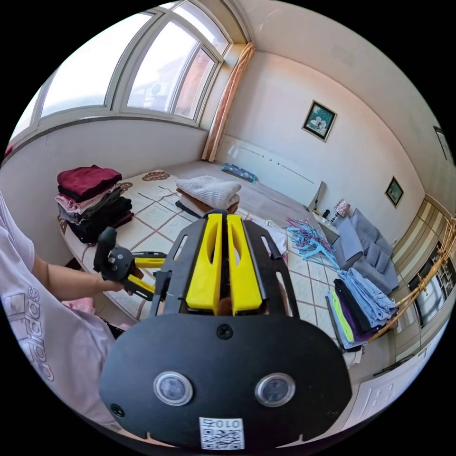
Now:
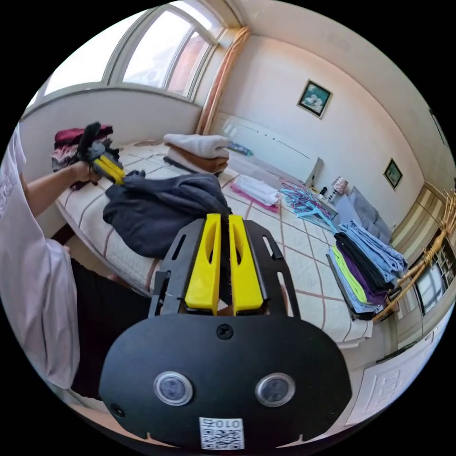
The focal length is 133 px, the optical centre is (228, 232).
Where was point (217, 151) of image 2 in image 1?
[230, 202]
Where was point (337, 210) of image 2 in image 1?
[338, 232]
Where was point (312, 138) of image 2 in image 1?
[316, 162]
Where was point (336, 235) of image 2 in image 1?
[335, 280]
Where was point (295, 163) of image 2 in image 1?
[299, 188]
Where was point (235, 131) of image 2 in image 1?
[241, 156]
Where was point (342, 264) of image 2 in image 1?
[337, 308]
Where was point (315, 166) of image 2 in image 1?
[318, 190]
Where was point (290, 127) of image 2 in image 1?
[295, 151]
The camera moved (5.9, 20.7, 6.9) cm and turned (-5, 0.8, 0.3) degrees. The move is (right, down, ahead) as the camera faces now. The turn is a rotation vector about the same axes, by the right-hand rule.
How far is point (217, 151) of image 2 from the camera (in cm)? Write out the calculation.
Same point in image 1: (230, 202)
Lens distortion: too large to triangulate
Depth by eye ≈ 64.4 cm
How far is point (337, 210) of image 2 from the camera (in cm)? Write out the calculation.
Same point in image 1: (338, 232)
Lens distortion: too large to triangulate
Depth by eye ≈ 173.9 cm
